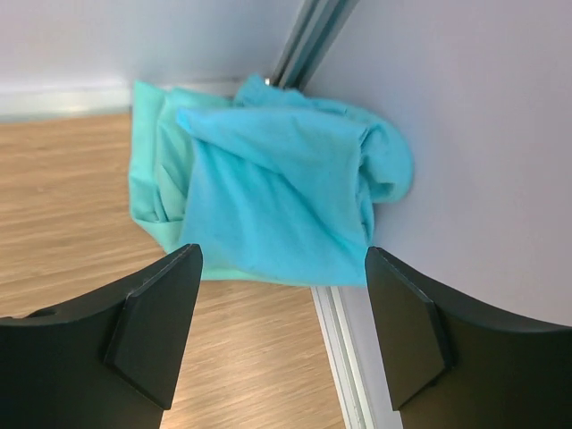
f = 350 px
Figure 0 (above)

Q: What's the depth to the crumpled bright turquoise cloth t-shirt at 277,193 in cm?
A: 31.6
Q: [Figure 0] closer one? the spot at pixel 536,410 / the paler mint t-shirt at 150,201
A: spot at pixel 536,410
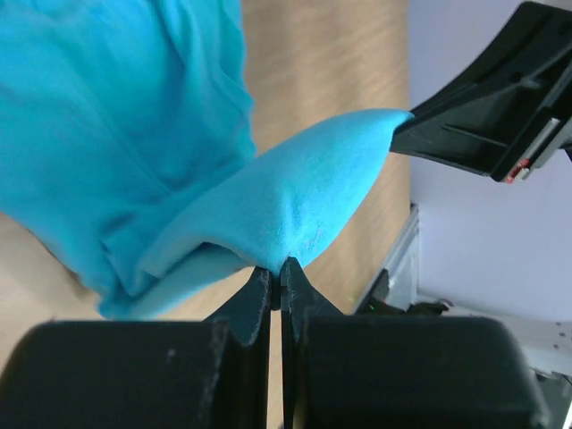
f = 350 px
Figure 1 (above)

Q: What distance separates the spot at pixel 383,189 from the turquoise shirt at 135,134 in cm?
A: 47.6
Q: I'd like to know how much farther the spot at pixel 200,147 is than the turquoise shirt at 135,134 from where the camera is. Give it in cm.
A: 3.6
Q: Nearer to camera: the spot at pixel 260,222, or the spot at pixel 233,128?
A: spot at pixel 260,222
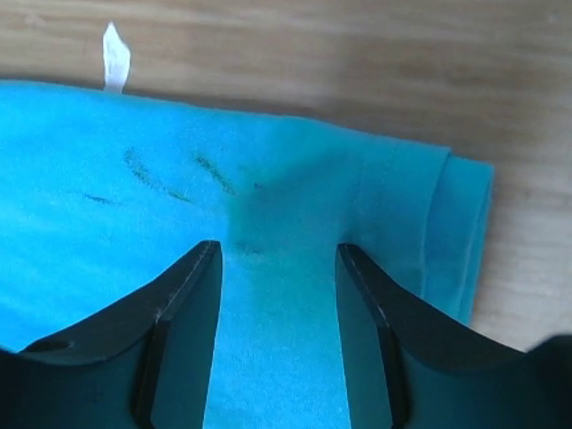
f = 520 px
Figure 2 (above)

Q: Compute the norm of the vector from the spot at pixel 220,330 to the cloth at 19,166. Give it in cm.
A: 9.2
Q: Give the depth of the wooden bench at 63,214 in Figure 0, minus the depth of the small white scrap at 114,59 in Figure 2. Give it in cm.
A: 15.6
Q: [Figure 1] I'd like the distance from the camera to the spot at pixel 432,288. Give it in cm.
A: 93.6
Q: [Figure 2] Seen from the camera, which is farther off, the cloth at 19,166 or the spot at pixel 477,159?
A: cloth at 19,166
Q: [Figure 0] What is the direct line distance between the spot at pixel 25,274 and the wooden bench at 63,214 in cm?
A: 5.8
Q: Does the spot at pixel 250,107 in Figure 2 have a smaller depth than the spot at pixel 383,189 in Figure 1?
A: Yes.
